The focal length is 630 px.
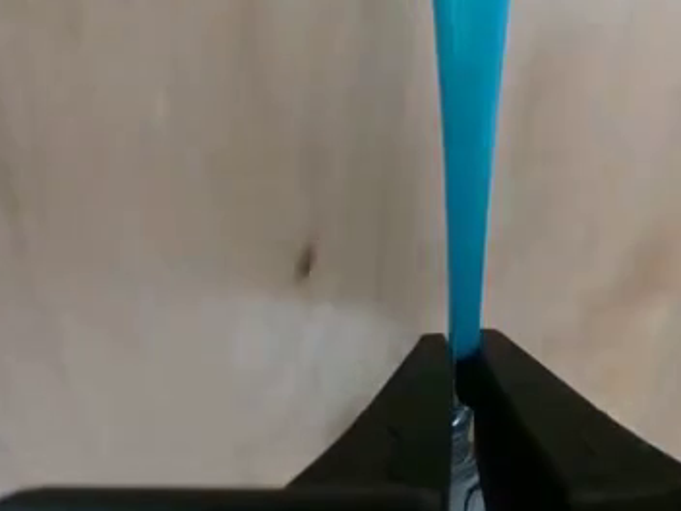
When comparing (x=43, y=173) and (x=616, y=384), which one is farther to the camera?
(x=616, y=384)

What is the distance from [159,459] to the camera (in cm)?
12.1

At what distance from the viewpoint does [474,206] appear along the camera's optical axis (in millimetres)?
85

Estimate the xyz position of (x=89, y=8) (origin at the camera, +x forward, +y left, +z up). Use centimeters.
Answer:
(8.4, 3.3, 3.2)

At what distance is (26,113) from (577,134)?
0.088m

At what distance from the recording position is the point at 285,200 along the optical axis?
103mm

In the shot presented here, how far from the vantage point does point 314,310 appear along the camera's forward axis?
113mm

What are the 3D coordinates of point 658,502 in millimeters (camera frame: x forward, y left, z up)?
(38, -20, -16)

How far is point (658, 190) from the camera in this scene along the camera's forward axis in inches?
4.65

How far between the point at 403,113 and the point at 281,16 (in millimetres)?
24

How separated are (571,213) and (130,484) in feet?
0.329

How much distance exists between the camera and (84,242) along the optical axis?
99mm

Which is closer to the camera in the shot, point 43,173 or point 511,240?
point 43,173

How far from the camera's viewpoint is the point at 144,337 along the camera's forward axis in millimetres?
108

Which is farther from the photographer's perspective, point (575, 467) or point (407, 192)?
point (407, 192)

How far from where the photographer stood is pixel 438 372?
85mm

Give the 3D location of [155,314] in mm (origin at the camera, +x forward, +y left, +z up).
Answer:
(107, 31, -10)

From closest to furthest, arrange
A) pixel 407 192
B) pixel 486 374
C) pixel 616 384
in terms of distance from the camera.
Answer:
pixel 486 374, pixel 407 192, pixel 616 384

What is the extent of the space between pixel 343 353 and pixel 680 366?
0.084m

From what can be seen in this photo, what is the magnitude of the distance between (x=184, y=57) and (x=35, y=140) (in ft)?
0.078

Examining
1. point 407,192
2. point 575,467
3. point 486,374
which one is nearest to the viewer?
point 575,467

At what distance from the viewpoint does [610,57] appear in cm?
10.3

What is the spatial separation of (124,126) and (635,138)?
88 millimetres
